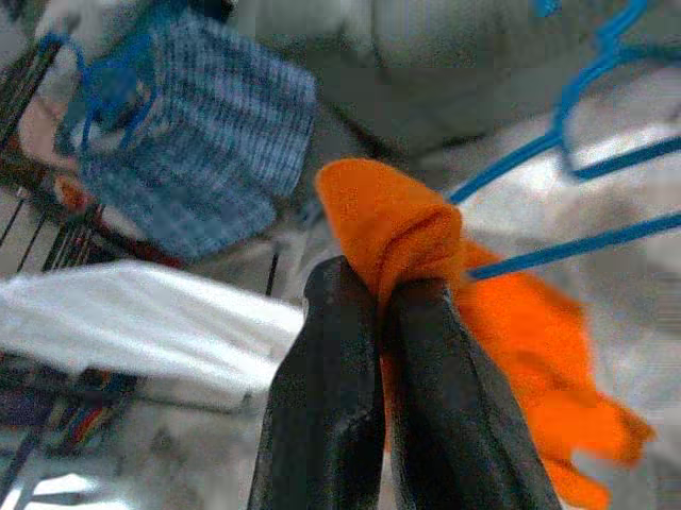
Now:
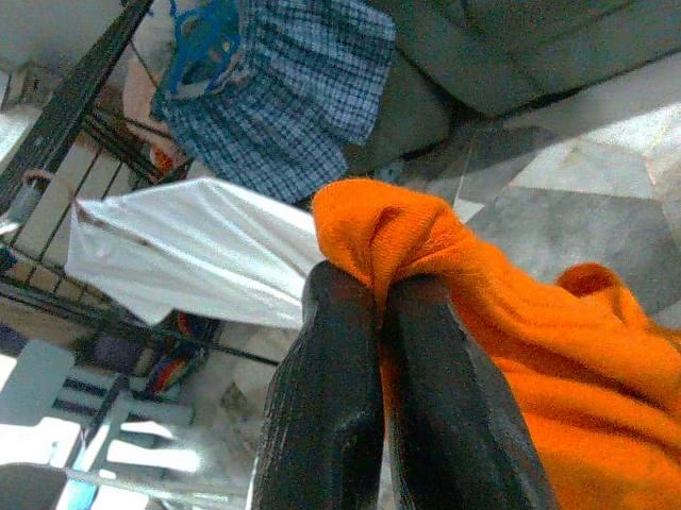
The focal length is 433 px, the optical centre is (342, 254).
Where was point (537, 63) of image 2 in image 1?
[447, 113]
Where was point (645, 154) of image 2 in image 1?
[542, 198]
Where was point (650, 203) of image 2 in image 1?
[548, 244]
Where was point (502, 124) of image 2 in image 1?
[417, 164]
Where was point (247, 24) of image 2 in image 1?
[164, 80]
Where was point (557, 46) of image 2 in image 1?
[463, 100]
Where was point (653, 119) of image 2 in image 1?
[548, 166]
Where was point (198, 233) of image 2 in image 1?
[121, 307]
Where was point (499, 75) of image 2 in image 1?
[414, 122]
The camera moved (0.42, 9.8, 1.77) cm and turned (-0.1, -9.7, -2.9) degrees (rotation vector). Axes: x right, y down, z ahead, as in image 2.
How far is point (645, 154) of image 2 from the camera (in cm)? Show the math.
Match in image 1: (542, 198)
Lens distortion: small
Corrected for the turn = (542, 198) rotated by (0.1, 9.7, 2.9) degrees = (643, 205)
Parallax in y = 205 - 154 = 51 px
Pixels from centre = 205 - 254 = -49 px
Depth = (focal length · move down - pixels from centre · move ahead) / parallax = (433 · 9.8 - (-49) · 1.77) / 51 = (4243.4 - (-86.73)) / 51 = 4330.13 / 51 = 84.9 cm
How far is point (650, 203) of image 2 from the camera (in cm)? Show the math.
Match in image 1: (548, 244)
Lens distortion: small
Corrected for the turn = (548, 244) rotated by (0.1, 9.7, 2.9) degrees = (647, 256)
Parallax in y = 256 - 203 = 53 px
Pixels from centre = 256 - 254 = 2 px
Depth = (focal length · move down - pixels from centre · move ahead) / parallax = (433 · 9.8 - 2 · 1.77) / 53 = (4243.4 - 3.54) / 53 = 4239.86 / 53 = 80.0 cm
